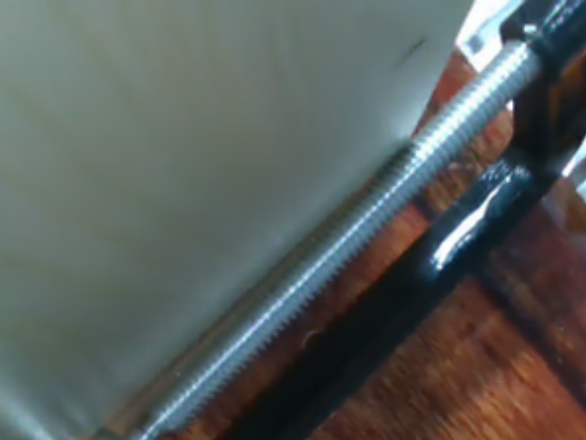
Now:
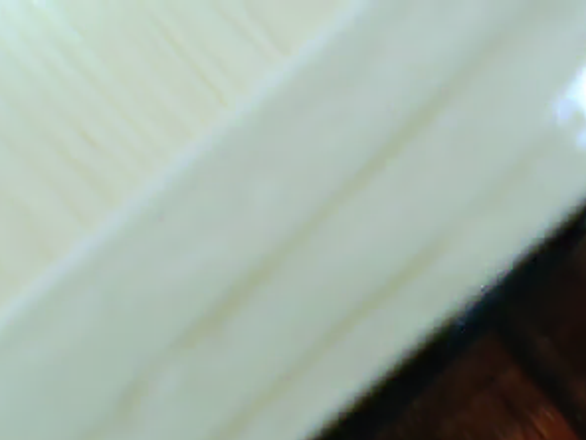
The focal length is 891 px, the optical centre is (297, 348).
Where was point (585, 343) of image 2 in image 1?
[561, 288]
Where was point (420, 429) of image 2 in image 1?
[404, 376]
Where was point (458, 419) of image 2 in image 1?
[440, 365]
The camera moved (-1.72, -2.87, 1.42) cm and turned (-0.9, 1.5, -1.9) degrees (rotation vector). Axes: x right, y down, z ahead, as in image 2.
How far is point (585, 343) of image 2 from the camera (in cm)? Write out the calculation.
Same point in image 1: (561, 288)
Lens distortion: small
Without the rotation = (561, 288) rotated by (0.9, -1.5, 1.9) degrees = (538, 283)
Shift in y = 283 - 343 = -60 px
Pixels from centre = 283 - 348 = -65 px
Depth = (focal length * move down - pixels from centre * move ahead) / shift = (891 * (-2.87) - (-65) * 1.42) / (-60) = (-2557.17 - (-92.3)) / (-60) = -2464.87 / (-60) = 41.1 cm
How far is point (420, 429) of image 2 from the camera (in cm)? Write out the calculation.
Same point in image 1: (404, 376)
Lens distortion: small
Without the rotation = (404, 376) rotated by (0.9, -1.5, 1.9) degrees = (380, 365)
Shift in y = 365 - 429 = -64 px
Pixels from centre = 365 - 348 = 17 px
Depth = (focal length * move down - pixels from centre * move ahead) / shift = (891 * (-2.87) - 17 * 1.42) / (-64) = (-2557.17 - 24.14) / (-64) = -2581.31 / (-64) = 40.3 cm
